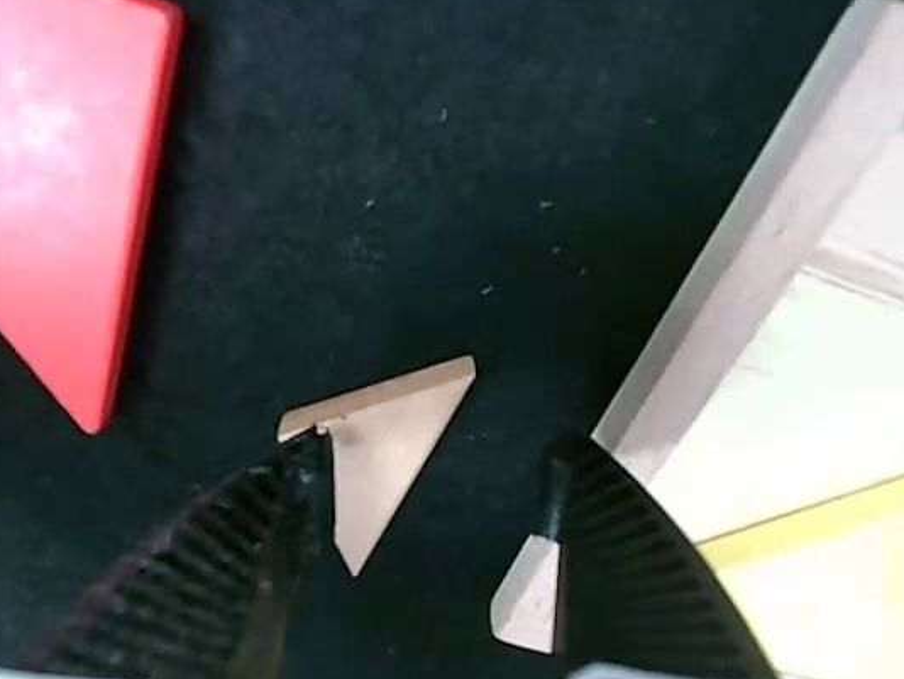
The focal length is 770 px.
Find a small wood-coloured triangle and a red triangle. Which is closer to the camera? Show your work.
Small wood-coloured triangle: pixel (388, 446), depth ≈ 13.7 cm
Red triangle: pixel (5, 171), depth ≈ 11.0 cm
Comparison: 11.0 < 13.7
Closer: red triangle
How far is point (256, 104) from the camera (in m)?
0.111
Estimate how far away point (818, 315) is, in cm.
12.5
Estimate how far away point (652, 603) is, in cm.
9.0
